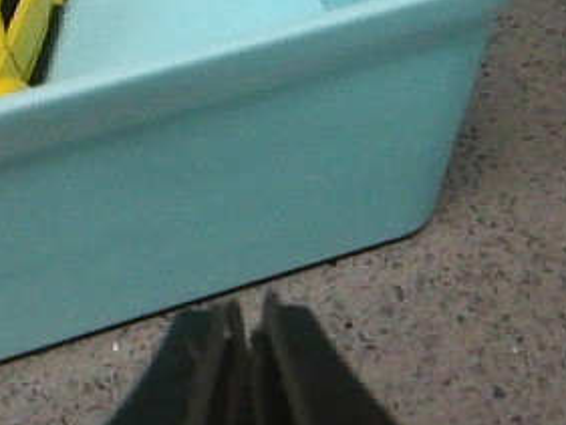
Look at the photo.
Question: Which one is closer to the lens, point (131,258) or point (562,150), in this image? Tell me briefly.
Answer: Closer: point (131,258)

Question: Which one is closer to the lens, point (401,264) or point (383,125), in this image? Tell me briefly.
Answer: Closer: point (383,125)

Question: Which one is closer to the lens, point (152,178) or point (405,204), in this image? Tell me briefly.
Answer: Closer: point (152,178)

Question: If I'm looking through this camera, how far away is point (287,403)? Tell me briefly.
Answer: Approximately 0.098 m.

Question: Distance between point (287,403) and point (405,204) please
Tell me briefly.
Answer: About 0.163 m.

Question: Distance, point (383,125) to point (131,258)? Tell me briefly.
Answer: The distance is about 0.067 m.

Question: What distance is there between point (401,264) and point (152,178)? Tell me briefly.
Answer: About 0.091 m.

